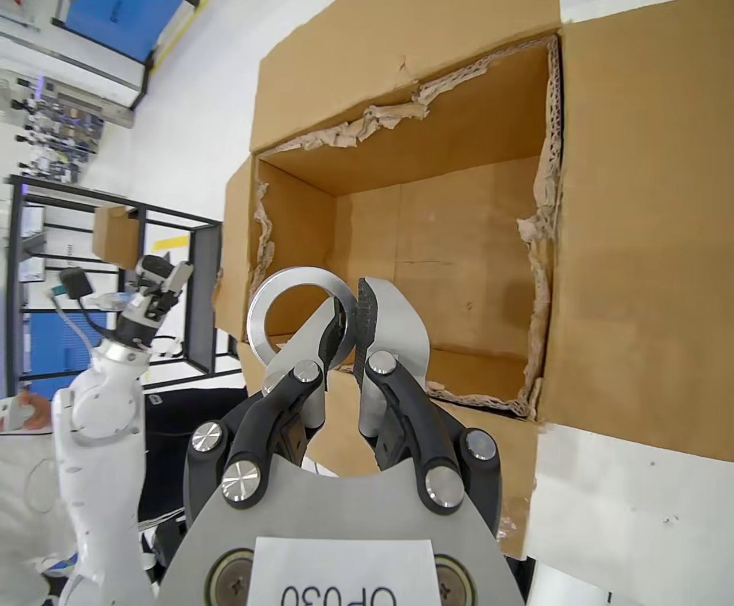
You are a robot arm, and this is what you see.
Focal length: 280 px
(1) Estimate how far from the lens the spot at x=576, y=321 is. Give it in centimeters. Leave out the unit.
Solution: 13.8
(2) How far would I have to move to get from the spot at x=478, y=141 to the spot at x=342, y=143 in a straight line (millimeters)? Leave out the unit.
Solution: 135
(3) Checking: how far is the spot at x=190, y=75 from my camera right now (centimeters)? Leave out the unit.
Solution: 251.8
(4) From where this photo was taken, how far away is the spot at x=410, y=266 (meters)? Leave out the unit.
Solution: 0.369
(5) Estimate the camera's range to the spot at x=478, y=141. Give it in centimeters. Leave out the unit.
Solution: 25.9
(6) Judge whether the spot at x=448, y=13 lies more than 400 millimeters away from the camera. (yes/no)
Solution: No
